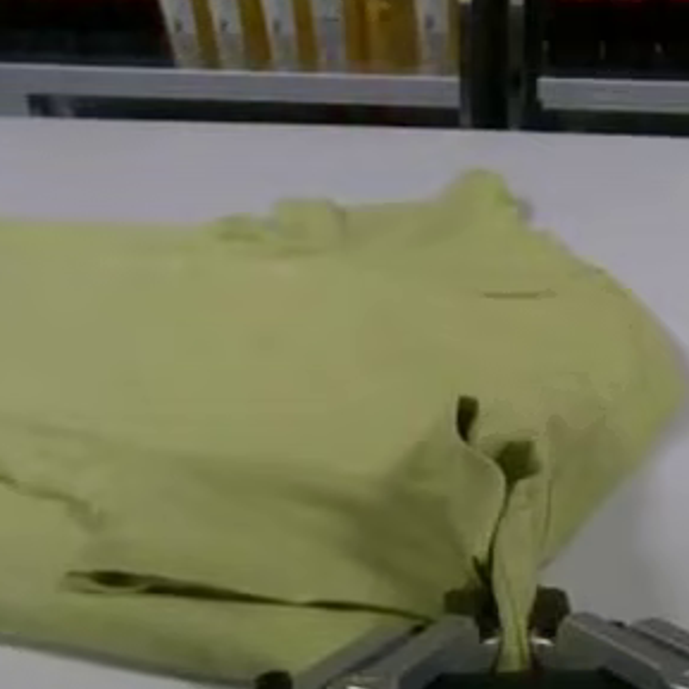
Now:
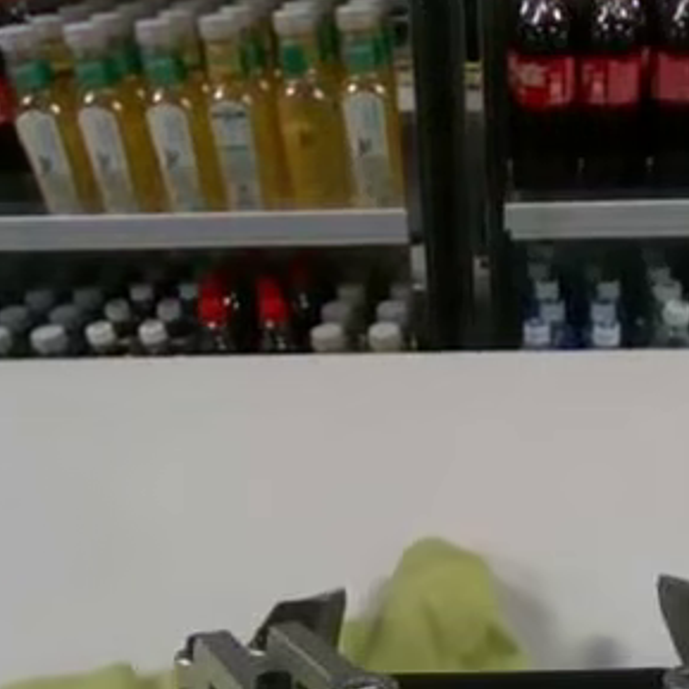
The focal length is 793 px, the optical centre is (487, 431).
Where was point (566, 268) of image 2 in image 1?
hidden
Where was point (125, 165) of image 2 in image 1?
[239, 30]
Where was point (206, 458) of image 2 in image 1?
[328, 167]
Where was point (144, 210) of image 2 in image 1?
[251, 68]
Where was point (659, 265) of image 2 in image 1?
hidden
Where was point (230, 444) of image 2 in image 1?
[341, 162]
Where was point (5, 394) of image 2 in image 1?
[204, 137]
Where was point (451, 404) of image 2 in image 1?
[472, 153]
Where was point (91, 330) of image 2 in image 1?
hidden
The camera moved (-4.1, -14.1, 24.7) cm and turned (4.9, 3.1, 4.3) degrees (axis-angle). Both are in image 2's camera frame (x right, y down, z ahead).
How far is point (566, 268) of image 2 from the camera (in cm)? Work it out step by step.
Same point in image 1: hidden, so can't triangulate
Estimated depth ≈ 111.2 cm
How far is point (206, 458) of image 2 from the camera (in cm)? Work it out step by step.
Same point in image 1: (328, 167)
Lens distortion: small
With the camera's turn undone = (328, 167) rotated by (-4.9, -3.1, -4.3) degrees = (270, 251)
Parallax in y = 251 - 458 = -207 px
Pixels from centre = 251 - 431 = -180 px
Depth = (focal length × move down - pixels from centre × move ahead) / parallax = (793 × (-14.1) - (-180) × 24.7) / (-207) = (-11181.3 - (-4446)) / (-207) = -6735.3 / (-207) = 32.5 cm
